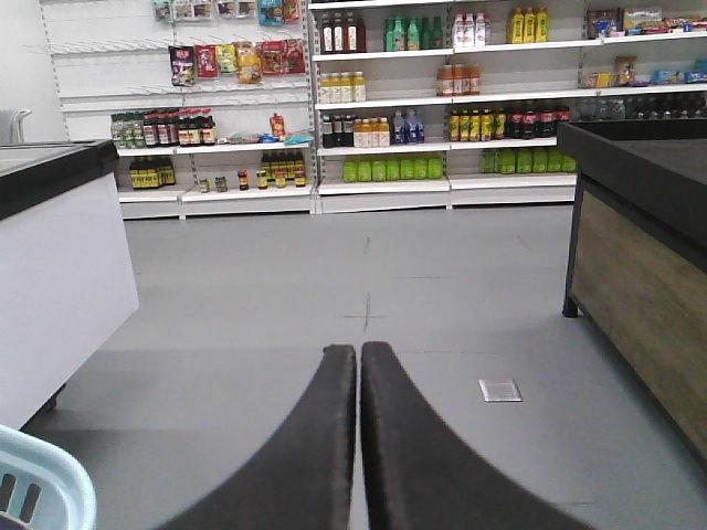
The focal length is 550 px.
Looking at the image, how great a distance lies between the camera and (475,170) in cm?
392.6

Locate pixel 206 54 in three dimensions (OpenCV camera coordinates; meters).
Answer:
(-0.990, -1.332, 3.793)

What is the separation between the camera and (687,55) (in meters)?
3.658

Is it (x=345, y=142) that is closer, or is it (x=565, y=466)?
(x=565, y=466)

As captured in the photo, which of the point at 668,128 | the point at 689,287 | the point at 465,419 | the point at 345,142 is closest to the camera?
the point at 689,287

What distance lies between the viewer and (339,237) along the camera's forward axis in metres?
3.250

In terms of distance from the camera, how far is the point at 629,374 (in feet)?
5.853

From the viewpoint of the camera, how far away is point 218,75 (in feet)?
12.624

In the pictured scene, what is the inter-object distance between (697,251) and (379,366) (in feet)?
4.495

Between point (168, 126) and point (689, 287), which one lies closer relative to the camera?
point (689, 287)

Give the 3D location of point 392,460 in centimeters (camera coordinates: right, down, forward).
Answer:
(0.6, 2.9, 7.5)

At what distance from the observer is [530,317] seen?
2196mm

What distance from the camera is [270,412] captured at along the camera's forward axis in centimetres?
169.6

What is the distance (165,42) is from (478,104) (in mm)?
2197

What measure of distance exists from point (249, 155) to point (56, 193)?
276.0 centimetres

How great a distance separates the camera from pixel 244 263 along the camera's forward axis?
2939mm

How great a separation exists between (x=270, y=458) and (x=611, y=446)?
1652mm

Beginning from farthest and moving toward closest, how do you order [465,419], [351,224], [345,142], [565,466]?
[345,142] > [351,224] > [465,419] > [565,466]

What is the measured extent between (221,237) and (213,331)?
124.3cm

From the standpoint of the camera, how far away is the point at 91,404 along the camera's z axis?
5.884 feet

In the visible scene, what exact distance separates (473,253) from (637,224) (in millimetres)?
1405

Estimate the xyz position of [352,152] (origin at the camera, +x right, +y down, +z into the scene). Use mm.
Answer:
(20, -639, 3682)

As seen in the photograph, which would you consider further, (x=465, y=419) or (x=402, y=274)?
(x=402, y=274)
